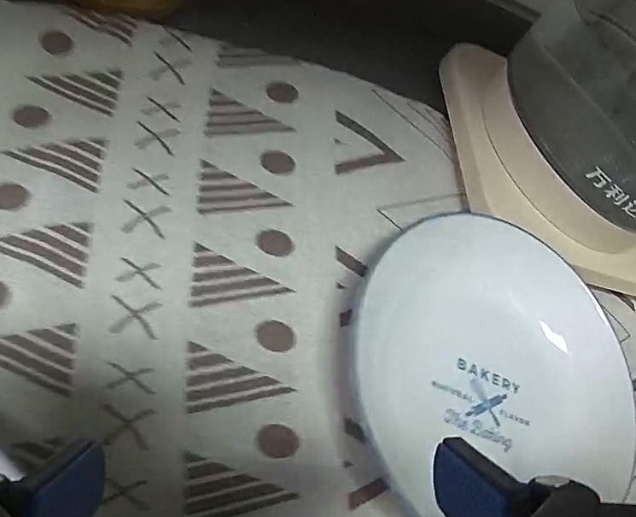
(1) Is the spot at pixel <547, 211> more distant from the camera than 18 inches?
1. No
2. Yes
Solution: 1.
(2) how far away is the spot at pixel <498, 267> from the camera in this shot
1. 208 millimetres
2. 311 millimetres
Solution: 2.
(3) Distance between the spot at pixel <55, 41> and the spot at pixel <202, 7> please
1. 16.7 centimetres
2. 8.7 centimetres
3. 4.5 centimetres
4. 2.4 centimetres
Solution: 2.
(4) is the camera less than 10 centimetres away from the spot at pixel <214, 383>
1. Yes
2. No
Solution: 2.
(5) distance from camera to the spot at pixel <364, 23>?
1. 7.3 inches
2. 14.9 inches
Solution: 2.
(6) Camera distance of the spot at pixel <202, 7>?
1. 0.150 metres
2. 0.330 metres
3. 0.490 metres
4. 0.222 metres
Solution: 2.
